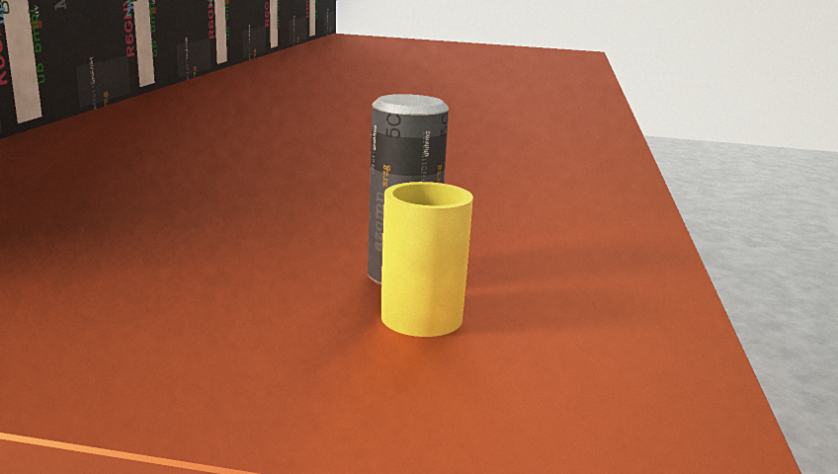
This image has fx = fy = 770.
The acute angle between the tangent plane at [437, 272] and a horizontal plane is 90°.
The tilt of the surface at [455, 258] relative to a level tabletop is 90°.
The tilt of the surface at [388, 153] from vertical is 0°.
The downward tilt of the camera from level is 20°.
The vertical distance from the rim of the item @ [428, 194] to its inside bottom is 84 millimeters.
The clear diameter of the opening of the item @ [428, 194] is 46 millimeters.
